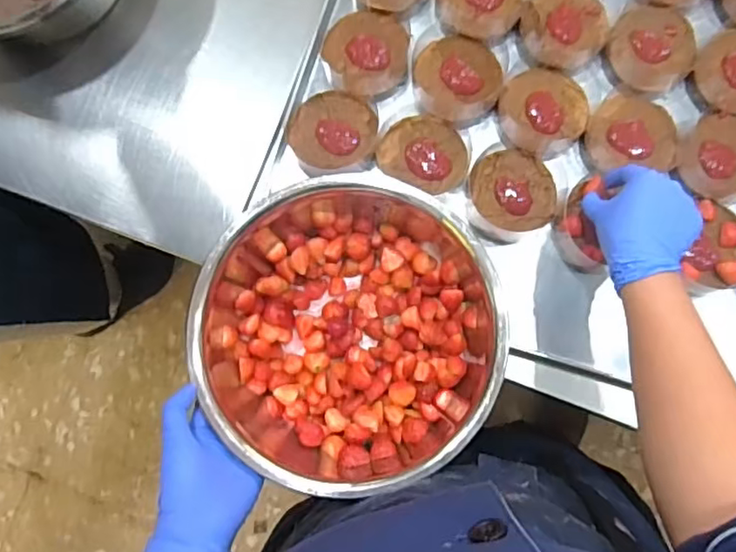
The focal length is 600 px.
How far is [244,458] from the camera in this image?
1.638ft

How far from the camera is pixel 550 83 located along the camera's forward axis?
637 millimetres

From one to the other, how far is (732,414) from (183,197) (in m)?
0.554

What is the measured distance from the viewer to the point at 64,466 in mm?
1332

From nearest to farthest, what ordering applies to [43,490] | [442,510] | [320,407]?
1. [442,510]
2. [320,407]
3. [43,490]

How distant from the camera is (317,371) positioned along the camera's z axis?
23.26 inches

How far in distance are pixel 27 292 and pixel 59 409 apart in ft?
2.277

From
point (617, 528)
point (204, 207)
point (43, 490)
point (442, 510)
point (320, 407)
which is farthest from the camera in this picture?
point (43, 490)

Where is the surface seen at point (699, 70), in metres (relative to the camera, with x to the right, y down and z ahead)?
(0.353, -0.219, 0.626)

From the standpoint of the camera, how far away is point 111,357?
1.352 metres

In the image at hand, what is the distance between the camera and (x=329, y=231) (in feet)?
1.931

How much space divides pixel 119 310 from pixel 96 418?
24.8cm

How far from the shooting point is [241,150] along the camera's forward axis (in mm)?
669

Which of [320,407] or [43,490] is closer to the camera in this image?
[320,407]

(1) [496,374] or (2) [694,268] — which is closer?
(1) [496,374]

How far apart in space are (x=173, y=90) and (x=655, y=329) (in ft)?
1.823

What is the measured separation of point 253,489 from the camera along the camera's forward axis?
0.488 metres

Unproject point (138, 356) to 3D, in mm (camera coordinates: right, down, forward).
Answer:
(-517, 182, 1366)

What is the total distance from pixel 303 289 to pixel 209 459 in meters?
0.194

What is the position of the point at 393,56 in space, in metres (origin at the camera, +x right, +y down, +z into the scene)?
(0.028, -0.237, 0.646)

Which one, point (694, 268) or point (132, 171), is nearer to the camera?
point (694, 268)

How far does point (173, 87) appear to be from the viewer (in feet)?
2.241

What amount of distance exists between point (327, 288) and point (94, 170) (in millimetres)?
299
